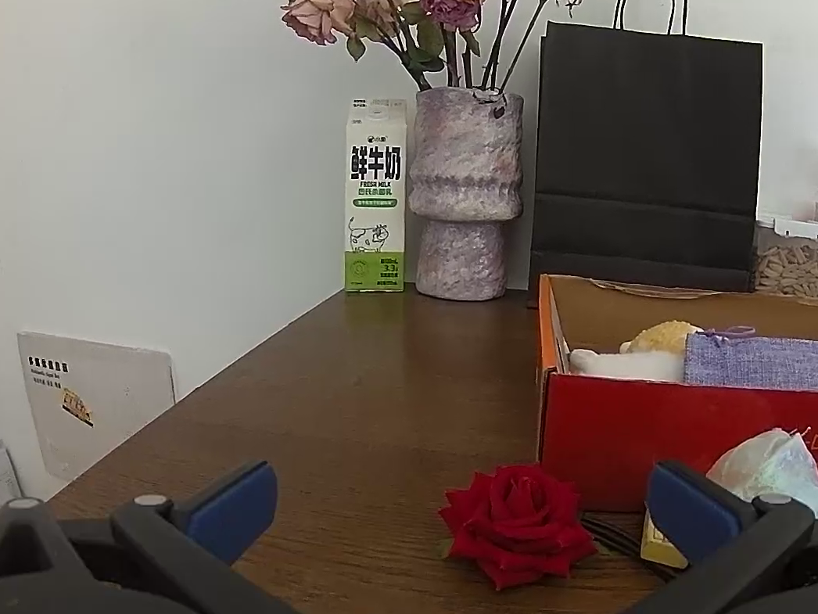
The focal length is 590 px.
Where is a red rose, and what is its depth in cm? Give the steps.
Location: (517, 522)
Edge pixels: (452, 539), (579, 511)
Size in the image = √((579 − 452)² + (539 − 511)²) = 130 px
Physical size ≈ 5.2 cm
Depth = focal length × physical size / size in the image = 590 × 5.2 / 130 = 23.6 cm
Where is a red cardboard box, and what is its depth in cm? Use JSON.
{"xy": [651, 433], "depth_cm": 25.2}
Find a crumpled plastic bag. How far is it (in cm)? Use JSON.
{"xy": [773, 474], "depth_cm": 18.7}
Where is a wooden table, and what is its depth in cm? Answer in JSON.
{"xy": [328, 392], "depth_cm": 40.8}
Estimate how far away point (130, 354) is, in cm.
90.9
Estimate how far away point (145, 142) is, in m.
0.81
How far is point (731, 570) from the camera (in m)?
0.07
